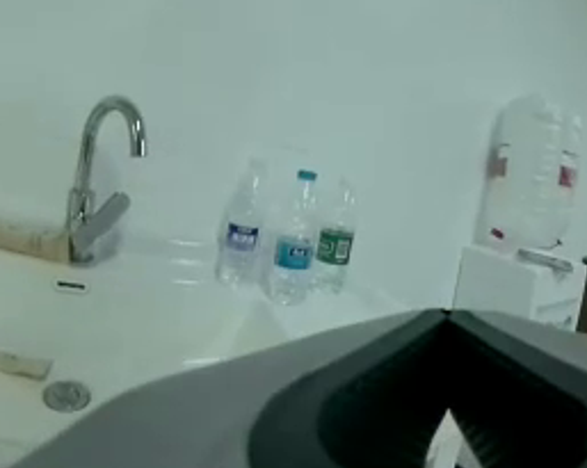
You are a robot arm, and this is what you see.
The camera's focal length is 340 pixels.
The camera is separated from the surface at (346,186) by 65 centimetres.
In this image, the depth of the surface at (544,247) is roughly 82 centimetres.
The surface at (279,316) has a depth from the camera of 58 centimetres.
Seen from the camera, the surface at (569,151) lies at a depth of 72 centimetres.
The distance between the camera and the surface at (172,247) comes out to 66 centimetres.
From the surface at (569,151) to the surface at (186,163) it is 94 centimetres.
